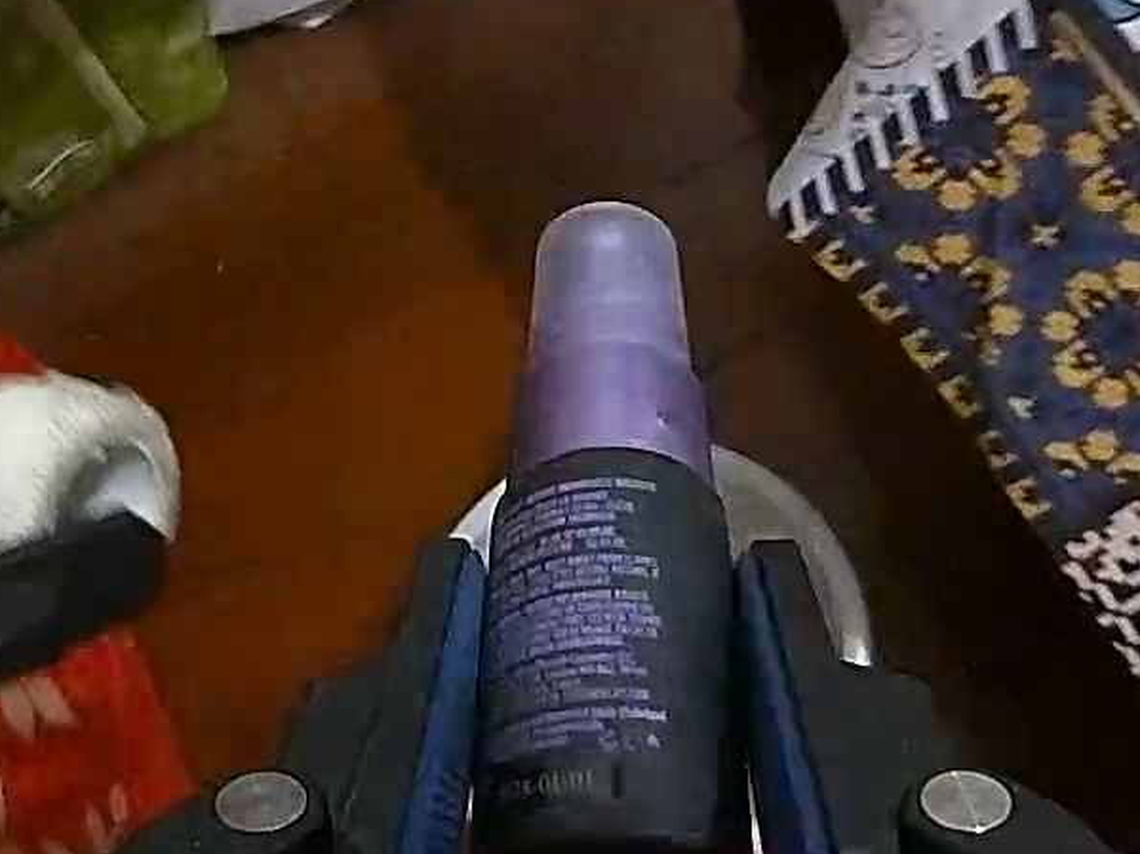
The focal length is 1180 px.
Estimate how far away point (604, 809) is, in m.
0.092
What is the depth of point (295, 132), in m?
0.831
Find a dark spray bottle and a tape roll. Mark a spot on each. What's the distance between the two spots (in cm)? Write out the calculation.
Dark spray bottle: pixel (609, 653), depth ≈ 10.2 cm
Tape roll: pixel (48, 482), depth ≈ 15.8 cm
Difference in the image plane ≈ 8.1 cm
Depth difference = 15.8 - 10.2 = 5.6 cm
Distance = √(difference in the image plane² + depth difference²) = √(8.1² + 5.6²) = 9.8 cm
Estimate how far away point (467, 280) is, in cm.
75.6
